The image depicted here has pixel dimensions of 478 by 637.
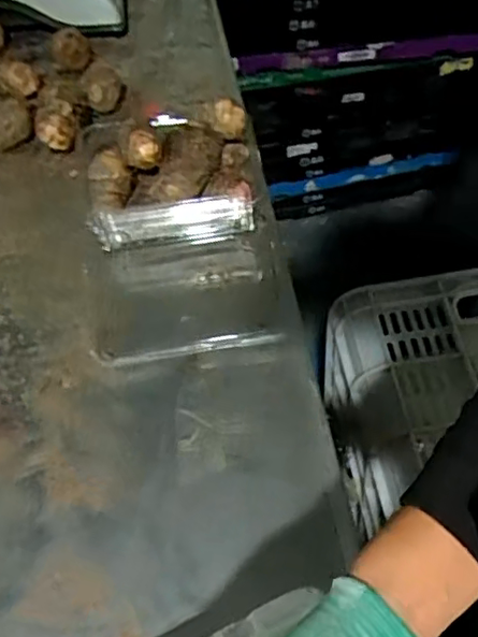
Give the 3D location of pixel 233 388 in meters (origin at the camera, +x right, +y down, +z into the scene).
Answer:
(-0.002, 0.064, 0.550)

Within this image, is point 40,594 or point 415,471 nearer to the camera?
point 40,594

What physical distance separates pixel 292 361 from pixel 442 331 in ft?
1.052

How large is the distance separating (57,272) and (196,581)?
0.326 meters

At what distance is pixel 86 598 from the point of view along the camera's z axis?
0.459m

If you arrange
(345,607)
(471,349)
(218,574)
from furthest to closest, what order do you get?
1. (471,349)
2. (218,574)
3. (345,607)

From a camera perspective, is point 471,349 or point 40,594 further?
point 471,349

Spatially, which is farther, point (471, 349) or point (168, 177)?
point (471, 349)

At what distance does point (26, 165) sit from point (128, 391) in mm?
312

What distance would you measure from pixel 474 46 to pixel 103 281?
123.7cm

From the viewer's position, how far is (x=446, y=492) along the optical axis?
30.3 cm

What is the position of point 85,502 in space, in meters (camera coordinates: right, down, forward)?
(-0.116, 0.146, 0.503)

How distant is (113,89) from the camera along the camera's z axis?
29.87 inches

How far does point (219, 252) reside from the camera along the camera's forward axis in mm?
626

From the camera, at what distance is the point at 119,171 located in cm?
62.6

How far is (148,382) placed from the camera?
0.561 meters

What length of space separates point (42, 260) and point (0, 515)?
0.252 metres

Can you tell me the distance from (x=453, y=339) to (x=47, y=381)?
48.7 cm

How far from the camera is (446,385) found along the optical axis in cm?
78.3

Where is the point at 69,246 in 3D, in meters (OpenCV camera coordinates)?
(-0.156, -0.062, 0.655)

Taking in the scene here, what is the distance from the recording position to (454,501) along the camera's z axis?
299mm

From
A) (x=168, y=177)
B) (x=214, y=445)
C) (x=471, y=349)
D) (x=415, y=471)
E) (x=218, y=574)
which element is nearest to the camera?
(x=218, y=574)

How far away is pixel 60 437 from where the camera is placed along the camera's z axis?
0.541 metres
